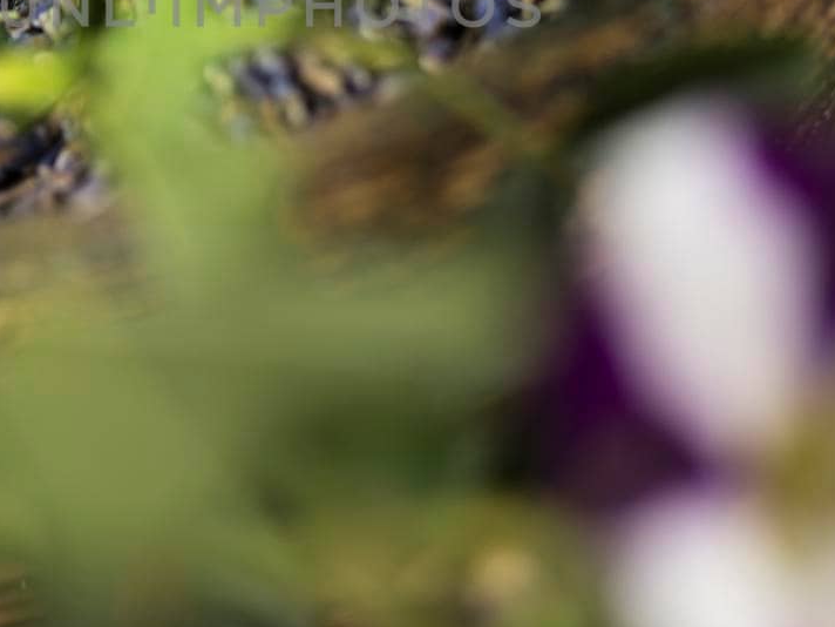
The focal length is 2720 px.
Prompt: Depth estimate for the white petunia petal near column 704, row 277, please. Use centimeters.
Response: 18 cm

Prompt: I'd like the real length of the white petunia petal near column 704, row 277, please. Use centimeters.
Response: 2 cm

